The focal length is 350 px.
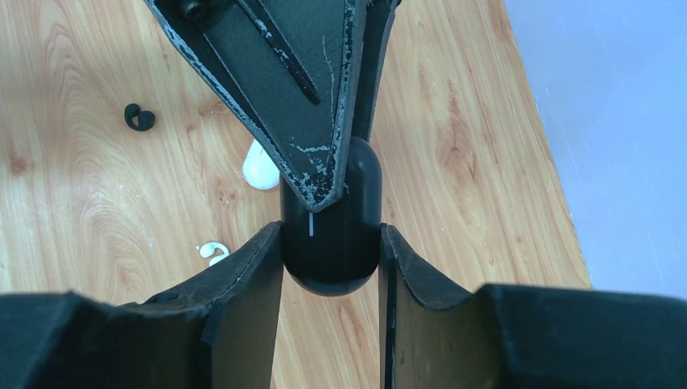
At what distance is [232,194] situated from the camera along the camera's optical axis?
0.345 m

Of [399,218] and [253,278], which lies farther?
[399,218]

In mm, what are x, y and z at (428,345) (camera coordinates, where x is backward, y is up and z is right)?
(-57, -25, 15)

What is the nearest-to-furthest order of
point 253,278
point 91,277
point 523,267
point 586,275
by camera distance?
point 253,278
point 91,277
point 523,267
point 586,275

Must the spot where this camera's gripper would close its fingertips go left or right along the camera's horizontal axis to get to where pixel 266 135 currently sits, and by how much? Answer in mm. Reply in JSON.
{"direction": "left", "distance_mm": 17}

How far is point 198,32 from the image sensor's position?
0.105 meters

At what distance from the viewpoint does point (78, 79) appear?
1.040ft

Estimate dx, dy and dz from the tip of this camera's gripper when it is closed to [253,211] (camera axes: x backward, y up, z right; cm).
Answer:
(-20.0, -0.1, -8.0)

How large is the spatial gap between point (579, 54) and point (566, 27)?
38mm

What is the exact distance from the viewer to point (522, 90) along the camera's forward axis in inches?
18.91

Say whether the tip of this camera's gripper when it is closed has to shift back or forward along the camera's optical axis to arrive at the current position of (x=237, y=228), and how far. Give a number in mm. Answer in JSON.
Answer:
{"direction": "forward", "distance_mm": 193}

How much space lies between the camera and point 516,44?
1.602 ft

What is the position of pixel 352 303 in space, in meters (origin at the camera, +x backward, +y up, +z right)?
(-0.367, -0.117, 0.014)

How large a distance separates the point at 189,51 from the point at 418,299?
93mm

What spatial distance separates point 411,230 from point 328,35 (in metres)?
0.324

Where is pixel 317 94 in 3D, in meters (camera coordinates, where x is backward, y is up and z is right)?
(-0.105, 0.030, -0.007)

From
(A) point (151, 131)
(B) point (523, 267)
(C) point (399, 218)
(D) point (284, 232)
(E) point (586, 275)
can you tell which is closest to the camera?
(D) point (284, 232)

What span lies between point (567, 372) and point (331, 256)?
0.103m

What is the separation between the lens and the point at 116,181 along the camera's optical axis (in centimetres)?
31.5

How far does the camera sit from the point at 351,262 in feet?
0.429

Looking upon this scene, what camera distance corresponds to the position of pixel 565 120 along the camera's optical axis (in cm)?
45.1

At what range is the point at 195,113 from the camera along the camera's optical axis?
0.345 meters

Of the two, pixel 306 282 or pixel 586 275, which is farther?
pixel 586 275

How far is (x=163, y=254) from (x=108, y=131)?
0.409ft

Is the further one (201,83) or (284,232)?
(201,83)

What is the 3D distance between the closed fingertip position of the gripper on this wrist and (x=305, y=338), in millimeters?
237

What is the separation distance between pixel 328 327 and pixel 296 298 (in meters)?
0.045
